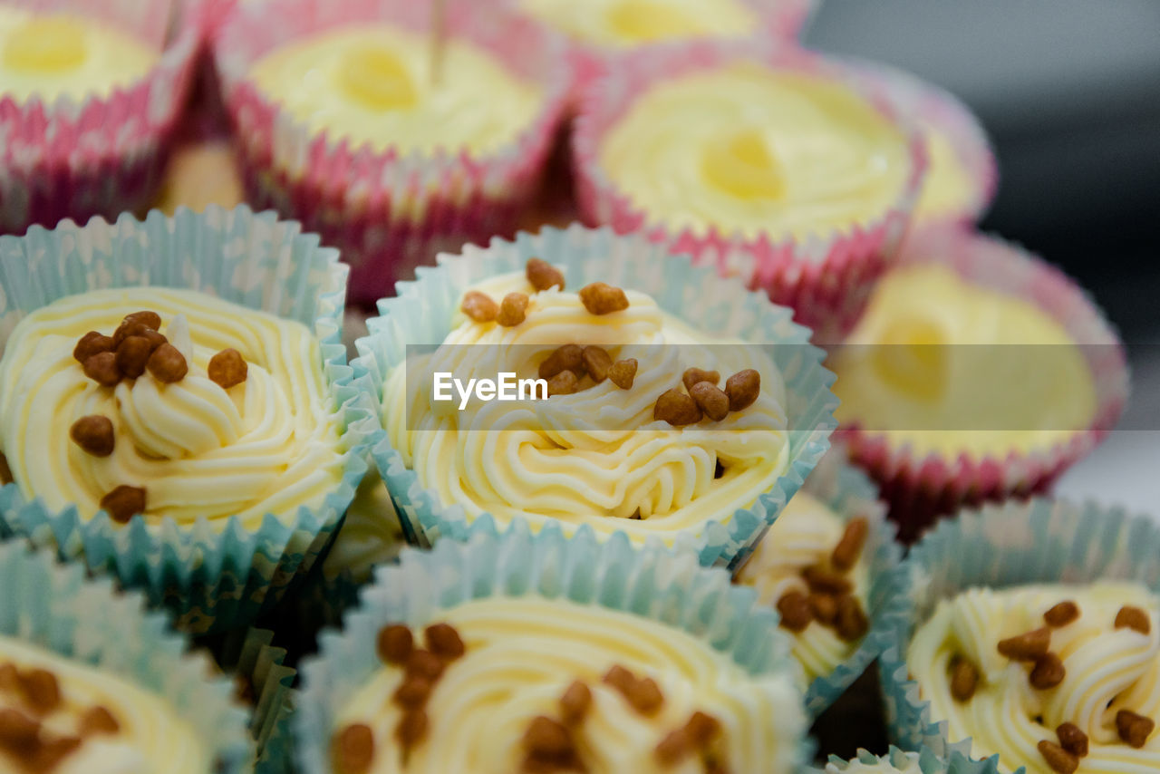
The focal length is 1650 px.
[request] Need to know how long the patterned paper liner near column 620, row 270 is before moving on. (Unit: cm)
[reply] 7.2 cm
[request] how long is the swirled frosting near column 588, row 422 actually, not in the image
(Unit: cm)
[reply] 5.6 cm
